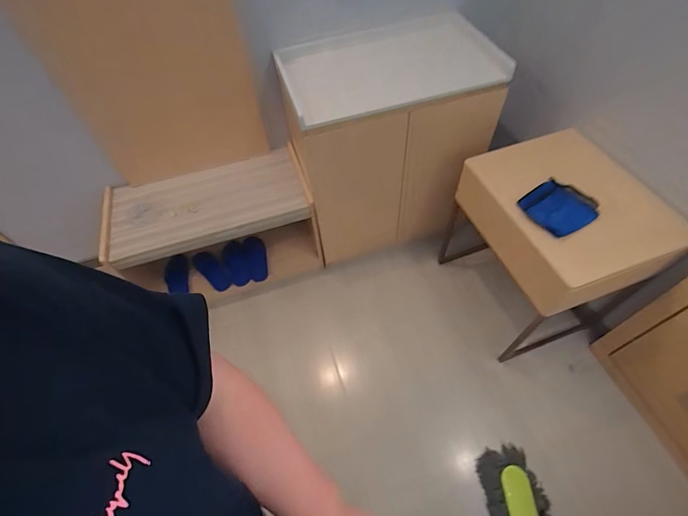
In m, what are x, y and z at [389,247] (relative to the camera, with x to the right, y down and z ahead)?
(0.211, -0.048, 1.644)

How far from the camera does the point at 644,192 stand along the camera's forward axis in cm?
100.5

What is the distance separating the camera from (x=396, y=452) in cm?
134.9

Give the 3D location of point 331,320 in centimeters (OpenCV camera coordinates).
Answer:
(-5.9, 28.9, 165.3)

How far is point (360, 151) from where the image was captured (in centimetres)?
126.2

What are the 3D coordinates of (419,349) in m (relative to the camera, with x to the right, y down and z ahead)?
(0.329, 0.402, 1.569)

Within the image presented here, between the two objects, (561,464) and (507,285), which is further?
(507,285)

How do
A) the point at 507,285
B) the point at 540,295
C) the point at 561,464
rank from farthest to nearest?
the point at 507,285, the point at 561,464, the point at 540,295

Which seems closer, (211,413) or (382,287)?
(211,413)

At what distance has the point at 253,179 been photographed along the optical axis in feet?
4.878

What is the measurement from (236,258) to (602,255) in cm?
145.5

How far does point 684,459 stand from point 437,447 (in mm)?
769

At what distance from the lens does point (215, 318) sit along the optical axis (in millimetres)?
1629

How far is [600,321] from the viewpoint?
1389 mm

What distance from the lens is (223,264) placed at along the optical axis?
1720mm

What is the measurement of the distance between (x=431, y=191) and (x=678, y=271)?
2.729 ft

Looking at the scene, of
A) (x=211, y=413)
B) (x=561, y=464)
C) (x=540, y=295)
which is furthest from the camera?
(x=561, y=464)

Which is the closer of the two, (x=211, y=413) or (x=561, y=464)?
(x=211, y=413)

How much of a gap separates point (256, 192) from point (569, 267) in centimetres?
112.7

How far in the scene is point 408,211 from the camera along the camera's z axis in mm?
1518

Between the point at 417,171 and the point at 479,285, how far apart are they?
58.2cm

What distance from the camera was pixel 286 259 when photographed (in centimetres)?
172.8

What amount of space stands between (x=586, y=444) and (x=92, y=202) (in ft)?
6.939
